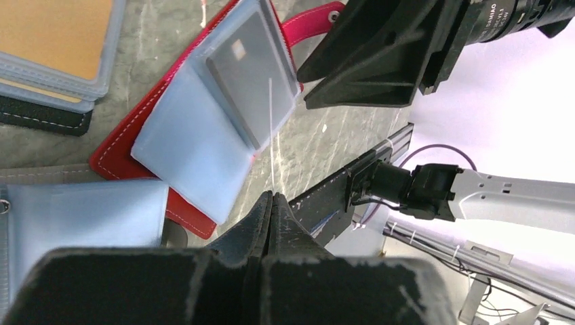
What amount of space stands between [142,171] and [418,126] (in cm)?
71.5

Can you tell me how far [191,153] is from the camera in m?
0.175

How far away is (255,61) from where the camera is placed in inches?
7.89

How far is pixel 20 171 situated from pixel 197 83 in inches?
3.60

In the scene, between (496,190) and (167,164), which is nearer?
(167,164)

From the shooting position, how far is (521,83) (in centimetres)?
58.6

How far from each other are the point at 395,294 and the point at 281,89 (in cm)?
21.6

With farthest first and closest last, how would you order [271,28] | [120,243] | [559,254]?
1. [559,254]
2. [271,28]
3. [120,243]

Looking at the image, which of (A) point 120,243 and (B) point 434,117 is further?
(B) point 434,117

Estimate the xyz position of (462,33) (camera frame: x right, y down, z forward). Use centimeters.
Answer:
(10.6, -7.9, 17.4)

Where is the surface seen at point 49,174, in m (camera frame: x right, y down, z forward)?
(-0.105, 0.004, 0.128)

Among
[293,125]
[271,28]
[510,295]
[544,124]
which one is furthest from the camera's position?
[510,295]

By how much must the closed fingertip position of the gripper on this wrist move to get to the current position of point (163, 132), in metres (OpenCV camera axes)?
(-0.060, -0.035, 0.007)

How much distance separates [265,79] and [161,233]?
0.413 ft

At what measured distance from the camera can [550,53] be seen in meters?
0.548

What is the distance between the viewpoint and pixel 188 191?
0.175 m

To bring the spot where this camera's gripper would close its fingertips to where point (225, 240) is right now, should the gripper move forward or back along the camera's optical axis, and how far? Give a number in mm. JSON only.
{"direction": "back", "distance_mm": 63}

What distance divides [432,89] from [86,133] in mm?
223

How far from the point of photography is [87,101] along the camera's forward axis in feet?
0.411

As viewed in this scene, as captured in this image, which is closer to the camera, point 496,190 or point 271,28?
point 271,28

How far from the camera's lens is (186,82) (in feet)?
0.531

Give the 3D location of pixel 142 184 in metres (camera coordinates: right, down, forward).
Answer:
(-0.076, 0.011, 0.154)

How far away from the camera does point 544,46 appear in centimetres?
55.1

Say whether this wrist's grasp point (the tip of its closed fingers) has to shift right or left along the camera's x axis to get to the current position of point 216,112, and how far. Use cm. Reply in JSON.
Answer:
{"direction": "left", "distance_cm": 3.8}

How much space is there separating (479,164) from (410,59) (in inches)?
23.98

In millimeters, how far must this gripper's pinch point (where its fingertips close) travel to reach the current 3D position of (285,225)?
51

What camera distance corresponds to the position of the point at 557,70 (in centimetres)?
54.9
